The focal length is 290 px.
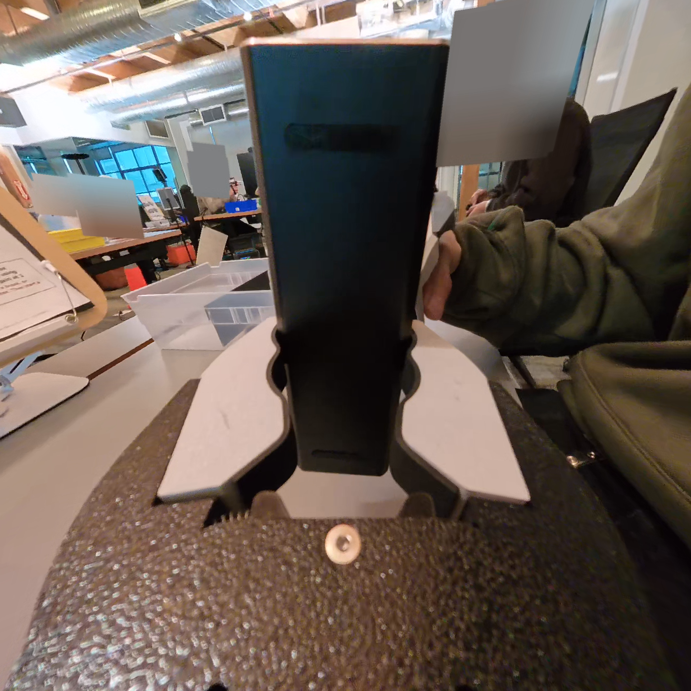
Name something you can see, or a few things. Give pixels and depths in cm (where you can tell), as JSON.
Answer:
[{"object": "black USB hub", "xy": [344, 224], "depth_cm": 8.6}, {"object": "paper stand", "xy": [91, 298], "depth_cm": 41.6}, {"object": "clear plastic bin", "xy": [194, 299]}]

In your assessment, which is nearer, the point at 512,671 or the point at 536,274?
the point at 512,671

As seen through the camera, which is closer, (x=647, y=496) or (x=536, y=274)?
(x=647, y=496)

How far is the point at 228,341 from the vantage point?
1.497 ft

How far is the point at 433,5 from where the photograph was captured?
12.332 ft

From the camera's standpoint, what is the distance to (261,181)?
82mm

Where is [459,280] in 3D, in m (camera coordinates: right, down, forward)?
(0.101, -0.058, 0.256)

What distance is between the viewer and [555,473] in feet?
0.211

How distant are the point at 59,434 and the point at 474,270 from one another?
48.2 centimetres

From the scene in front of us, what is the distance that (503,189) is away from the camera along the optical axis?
3.344 feet

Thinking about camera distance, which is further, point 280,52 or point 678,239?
point 678,239

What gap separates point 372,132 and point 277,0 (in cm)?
434.5

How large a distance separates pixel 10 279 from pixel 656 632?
64.9 cm

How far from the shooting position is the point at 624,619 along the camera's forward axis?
1.74 inches

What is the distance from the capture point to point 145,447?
0.069 meters

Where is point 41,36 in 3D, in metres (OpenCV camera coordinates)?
(-3.362, -3.410, 3.203)

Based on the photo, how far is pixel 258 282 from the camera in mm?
556

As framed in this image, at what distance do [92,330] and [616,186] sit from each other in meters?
3.679
